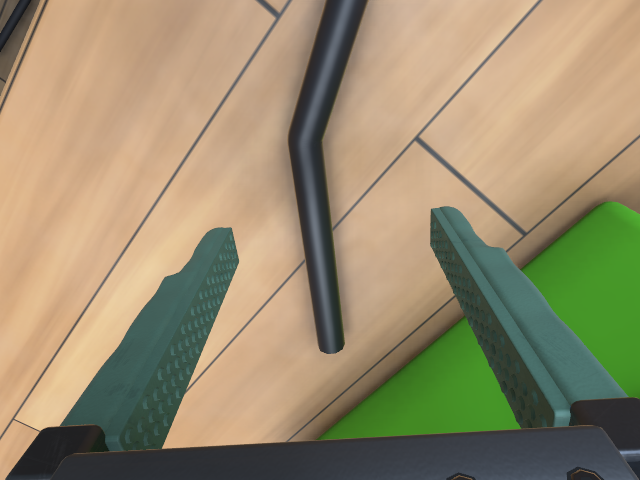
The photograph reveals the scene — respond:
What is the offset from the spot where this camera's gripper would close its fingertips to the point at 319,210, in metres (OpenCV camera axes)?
(-0.005, -0.012, 0.021)

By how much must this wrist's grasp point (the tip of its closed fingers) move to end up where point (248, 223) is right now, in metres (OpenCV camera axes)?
(-0.042, -0.007, 0.044)

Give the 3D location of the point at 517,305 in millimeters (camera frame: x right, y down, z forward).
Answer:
(48, 16, 99)

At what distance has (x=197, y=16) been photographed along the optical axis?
17.0 centimetres

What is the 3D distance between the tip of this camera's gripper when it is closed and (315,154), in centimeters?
3.8

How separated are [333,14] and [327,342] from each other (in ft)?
0.53

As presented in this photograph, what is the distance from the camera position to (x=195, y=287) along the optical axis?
12.6 centimetres

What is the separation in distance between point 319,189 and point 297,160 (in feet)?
0.06

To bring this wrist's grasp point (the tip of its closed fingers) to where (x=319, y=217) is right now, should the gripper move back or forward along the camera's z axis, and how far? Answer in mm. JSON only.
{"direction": "forward", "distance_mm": 22}

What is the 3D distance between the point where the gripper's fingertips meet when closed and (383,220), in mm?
51

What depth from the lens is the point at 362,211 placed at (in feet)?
0.68

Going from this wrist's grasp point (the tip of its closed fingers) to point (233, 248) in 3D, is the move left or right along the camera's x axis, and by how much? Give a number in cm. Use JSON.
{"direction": "left", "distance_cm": 4.0}

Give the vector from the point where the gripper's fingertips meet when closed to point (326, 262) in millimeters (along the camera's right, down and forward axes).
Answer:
(-1, 13, 35)

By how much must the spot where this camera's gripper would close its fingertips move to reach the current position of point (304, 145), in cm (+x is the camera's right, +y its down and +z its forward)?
(-1.1, -3.9, 0.6)

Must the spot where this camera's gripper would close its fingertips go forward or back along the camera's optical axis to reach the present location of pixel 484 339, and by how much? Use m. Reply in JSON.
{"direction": "back", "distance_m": 0.060}

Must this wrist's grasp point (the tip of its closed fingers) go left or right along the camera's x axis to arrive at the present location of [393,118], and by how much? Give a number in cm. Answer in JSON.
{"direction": "right", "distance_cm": 2.9}

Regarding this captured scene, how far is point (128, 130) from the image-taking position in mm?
192

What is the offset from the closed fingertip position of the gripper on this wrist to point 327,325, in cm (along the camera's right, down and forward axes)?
(-0.1, 4.8, 5.2)

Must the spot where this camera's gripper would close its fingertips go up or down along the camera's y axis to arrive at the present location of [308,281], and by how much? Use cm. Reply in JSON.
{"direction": "down", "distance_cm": 2.4}
